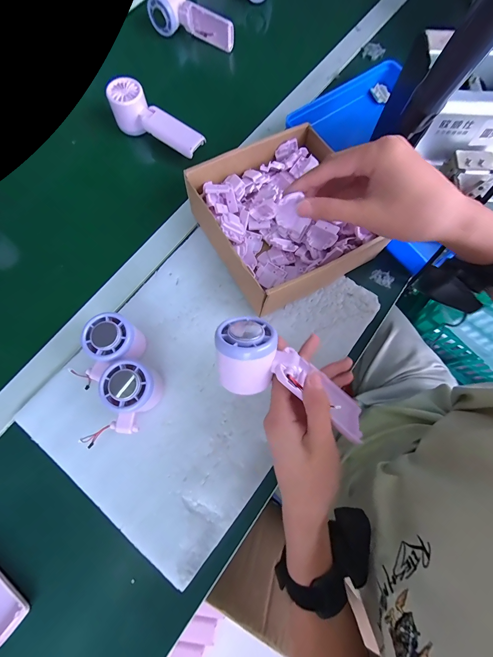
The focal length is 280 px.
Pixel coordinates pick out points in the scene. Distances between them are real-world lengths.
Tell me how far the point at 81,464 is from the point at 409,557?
334 millimetres

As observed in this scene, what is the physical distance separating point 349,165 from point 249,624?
1.760 feet

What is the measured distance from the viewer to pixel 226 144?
0.722 meters

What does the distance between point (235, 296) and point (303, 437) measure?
205mm

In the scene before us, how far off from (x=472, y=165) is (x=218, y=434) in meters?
0.425

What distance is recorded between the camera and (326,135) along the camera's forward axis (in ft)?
1.898

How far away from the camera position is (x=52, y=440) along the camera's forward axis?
1.077 ft

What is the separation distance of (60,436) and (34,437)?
1.19 inches

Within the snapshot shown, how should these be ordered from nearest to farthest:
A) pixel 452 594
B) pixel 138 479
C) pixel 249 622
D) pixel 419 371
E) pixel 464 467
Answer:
pixel 452 594
pixel 464 467
pixel 138 479
pixel 249 622
pixel 419 371

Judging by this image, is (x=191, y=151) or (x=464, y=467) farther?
(x=191, y=151)

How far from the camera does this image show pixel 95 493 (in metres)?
0.315

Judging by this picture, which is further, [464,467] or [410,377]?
[410,377]

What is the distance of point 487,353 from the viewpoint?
1.754ft

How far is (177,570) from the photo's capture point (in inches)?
11.72

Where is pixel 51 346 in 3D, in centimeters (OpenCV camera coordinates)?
(-25.3, 2.3, 36.6)

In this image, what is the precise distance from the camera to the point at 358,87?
1.582 ft

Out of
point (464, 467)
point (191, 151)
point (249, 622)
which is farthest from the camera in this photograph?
point (191, 151)

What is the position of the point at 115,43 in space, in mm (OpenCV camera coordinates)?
(-258, -562, 557)

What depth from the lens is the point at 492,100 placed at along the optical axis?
29.1 centimetres

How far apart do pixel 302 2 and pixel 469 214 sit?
4.442 ft

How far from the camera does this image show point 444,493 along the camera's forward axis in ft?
0.792

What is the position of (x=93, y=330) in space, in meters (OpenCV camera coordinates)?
(-0.170, 0.002, 0.314)

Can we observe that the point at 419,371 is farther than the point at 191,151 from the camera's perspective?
Yes
